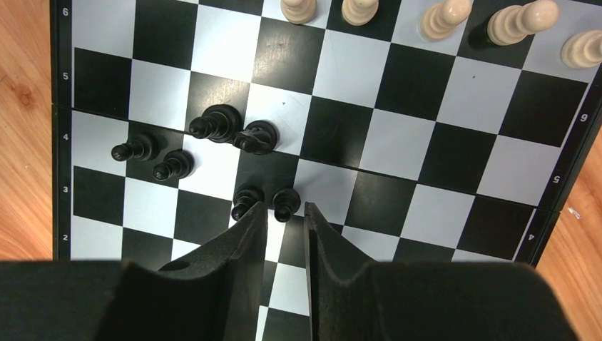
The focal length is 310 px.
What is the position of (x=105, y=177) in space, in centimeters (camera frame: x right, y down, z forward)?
(-11.2, 0.4, 17.2)

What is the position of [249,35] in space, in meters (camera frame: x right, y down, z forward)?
(-0.025, -0.066, 0.148)

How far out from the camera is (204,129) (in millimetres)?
128

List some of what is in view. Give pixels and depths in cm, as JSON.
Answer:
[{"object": "board", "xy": [396, 142], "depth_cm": 15.6}]

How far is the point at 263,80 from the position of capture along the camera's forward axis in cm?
15.3

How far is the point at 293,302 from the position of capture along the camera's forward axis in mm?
184

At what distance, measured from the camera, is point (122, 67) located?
15.6 cm

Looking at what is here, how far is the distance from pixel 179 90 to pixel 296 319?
0.484ft

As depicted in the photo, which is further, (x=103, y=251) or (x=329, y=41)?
(x=103, y=251)

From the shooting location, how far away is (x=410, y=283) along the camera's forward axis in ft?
0.105

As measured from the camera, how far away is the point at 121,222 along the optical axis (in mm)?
179

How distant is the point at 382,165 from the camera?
6.27 inches

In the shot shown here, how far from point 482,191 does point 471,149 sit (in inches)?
0.93

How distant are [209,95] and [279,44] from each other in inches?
1.73

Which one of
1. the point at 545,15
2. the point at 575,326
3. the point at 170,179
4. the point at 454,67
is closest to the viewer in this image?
the point at 545,15

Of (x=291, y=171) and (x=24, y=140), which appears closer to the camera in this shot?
(x=291, y=171)

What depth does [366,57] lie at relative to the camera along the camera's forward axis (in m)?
0.147

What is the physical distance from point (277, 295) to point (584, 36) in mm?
196
